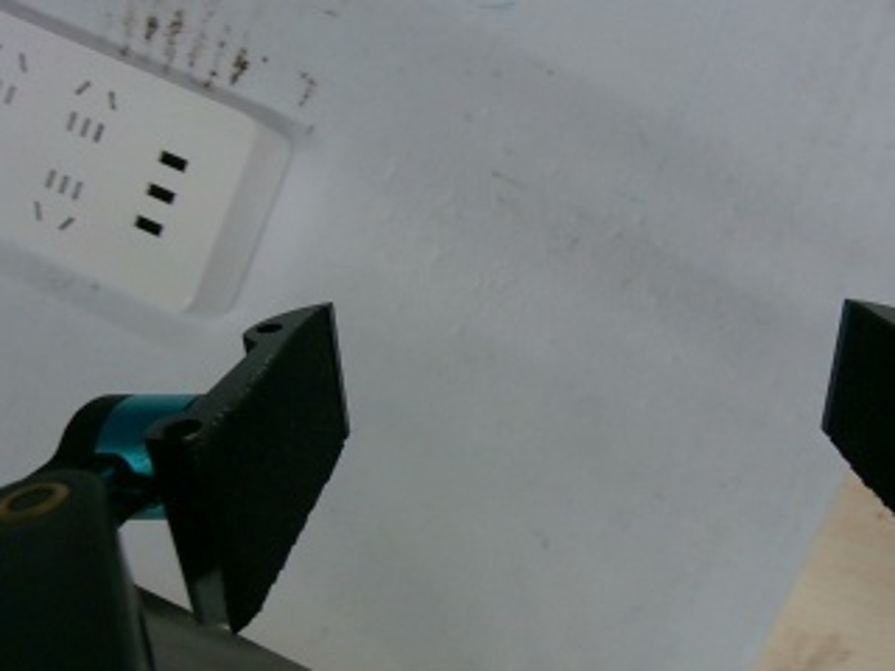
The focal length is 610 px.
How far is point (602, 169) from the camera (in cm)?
25.7
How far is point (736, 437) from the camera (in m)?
0.255
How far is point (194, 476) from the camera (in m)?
0.065
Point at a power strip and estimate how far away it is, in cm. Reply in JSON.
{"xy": [113, 171], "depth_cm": 24.5}
